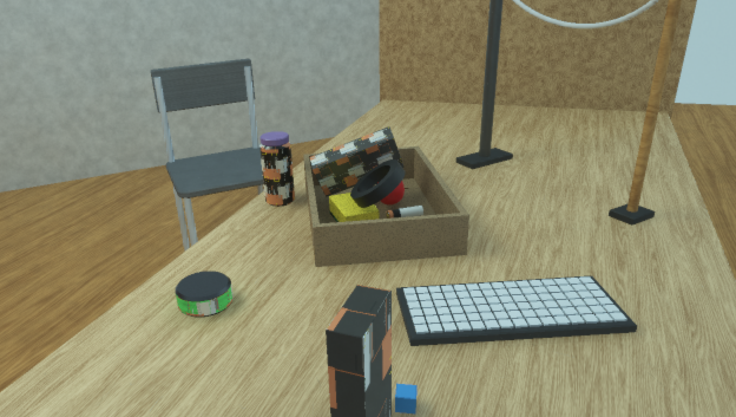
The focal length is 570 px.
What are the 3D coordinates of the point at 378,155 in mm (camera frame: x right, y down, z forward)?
(18, -104, 1137)

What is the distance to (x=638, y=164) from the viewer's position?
3.504 ft

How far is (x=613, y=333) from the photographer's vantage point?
0.784m

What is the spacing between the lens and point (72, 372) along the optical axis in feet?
2.326

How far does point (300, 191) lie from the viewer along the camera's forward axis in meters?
1.267

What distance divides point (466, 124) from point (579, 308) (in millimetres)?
990

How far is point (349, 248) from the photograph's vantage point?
3.123 ft

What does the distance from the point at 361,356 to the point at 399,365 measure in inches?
8.87

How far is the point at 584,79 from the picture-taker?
1.807m

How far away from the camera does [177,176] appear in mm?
2252

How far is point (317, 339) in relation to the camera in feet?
2.537

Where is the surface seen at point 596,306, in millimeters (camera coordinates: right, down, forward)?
(315, 137, 813)

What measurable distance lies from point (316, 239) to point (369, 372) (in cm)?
42.2

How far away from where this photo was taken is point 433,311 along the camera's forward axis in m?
0.805

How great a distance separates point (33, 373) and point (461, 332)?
56.9 centimetres

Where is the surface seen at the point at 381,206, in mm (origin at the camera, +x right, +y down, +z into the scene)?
(26, -4, 1179)
